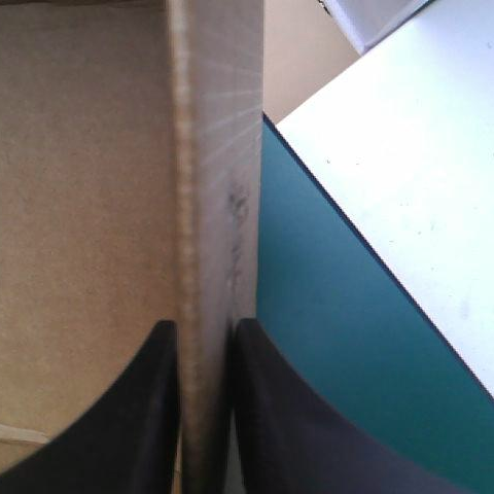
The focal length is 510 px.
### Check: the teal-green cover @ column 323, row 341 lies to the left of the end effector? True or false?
false

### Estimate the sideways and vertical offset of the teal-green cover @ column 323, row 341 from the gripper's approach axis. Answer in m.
right 0.059 m and down 0.069 m

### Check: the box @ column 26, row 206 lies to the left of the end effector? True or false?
true

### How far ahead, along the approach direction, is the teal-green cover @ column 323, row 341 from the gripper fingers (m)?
0.110 m

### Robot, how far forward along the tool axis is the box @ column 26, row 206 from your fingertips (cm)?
6.8 cm

